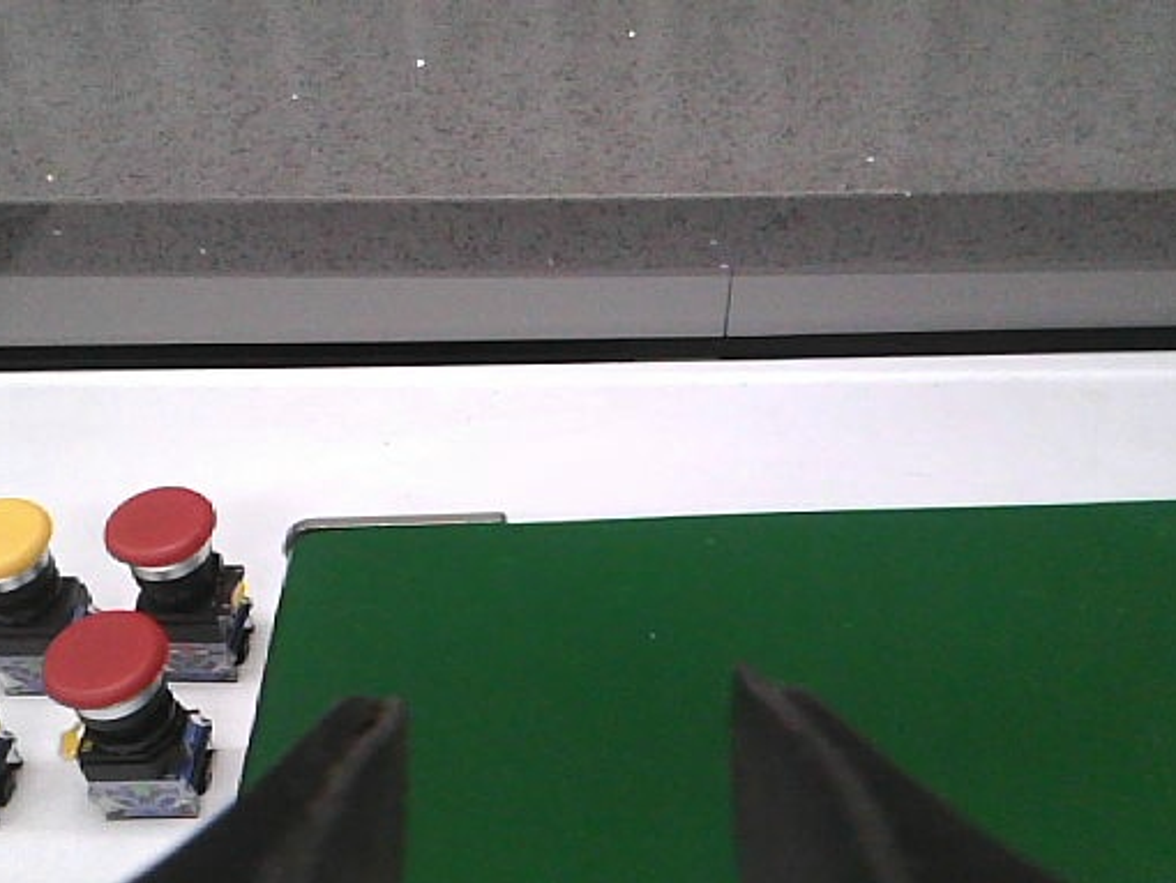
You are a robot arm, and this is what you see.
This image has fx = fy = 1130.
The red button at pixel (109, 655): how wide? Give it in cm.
3.7 cm
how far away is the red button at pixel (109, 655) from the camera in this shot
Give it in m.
0.358 m
